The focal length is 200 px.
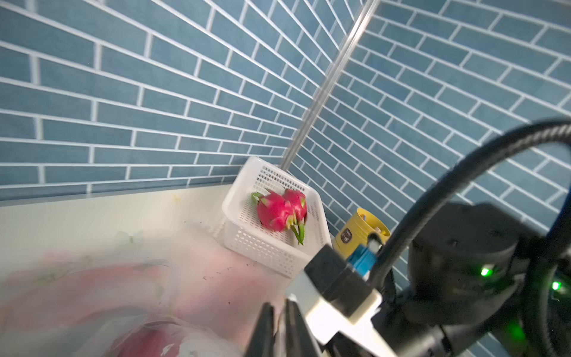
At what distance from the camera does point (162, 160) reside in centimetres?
47.9

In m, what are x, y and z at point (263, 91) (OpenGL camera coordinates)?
(-0.044, 0.263, -0.564)

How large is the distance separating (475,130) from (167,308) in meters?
0.79

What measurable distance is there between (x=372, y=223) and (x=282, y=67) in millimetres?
511

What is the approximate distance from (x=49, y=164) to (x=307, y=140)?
0.71 m

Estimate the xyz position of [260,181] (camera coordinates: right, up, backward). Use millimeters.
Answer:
(-62, 29, -677)

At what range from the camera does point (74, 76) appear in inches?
11.64

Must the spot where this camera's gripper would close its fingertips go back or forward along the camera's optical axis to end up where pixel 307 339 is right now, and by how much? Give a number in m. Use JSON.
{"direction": "back", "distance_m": 0.028}

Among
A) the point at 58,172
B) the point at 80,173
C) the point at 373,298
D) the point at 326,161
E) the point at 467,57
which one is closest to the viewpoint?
the point at 373,298

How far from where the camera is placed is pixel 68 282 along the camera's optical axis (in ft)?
0.89

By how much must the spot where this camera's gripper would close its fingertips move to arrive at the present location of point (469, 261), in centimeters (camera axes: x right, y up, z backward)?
(12.6, 0.7, -3.7)

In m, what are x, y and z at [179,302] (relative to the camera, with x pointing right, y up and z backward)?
(-0.161, -0.166, -0.321)

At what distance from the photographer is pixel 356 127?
702 millimetres

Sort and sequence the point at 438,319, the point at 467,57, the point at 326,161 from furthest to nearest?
the point at 326,161 → the point at 467,57 → the point at 438,319

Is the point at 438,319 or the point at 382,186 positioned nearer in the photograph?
the point at 438,319

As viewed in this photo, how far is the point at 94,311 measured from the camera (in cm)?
26.3

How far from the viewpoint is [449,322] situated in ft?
0.49

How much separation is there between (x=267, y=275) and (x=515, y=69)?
746 millimetres

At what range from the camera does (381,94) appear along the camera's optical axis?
2.123 feet

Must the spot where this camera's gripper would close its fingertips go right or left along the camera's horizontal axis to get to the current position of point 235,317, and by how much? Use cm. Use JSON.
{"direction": "left", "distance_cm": 7.5}

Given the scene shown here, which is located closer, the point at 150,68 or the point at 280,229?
the point at 150,68

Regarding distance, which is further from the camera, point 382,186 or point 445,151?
point 382,186

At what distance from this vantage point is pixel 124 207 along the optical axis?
40.1 cm

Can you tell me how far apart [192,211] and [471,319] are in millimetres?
490

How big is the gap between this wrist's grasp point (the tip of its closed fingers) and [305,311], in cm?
2.9

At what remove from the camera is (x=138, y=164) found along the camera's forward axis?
0.45 m

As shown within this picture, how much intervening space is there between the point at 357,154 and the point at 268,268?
0.49 meters
